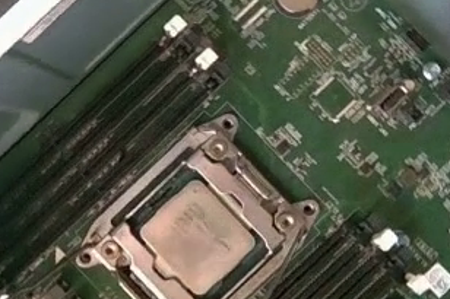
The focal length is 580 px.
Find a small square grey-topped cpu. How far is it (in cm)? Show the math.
Position in the image: (197, 239)
Edge pixels: (161, 207), (227, 273)
Size in the image = sqrt((227 - 161)^2 + (273 - 207)^2) = 93 px
Actual size ≈ 4.3 cm
Distance from the camera = focal length * actual size / size in the image = 580 * 4.3 / 93 = 26.8 cm
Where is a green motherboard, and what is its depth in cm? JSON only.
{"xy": [276, 150], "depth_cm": 27.6}
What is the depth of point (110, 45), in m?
0.272
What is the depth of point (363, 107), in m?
0.275
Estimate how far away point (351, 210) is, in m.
0.275
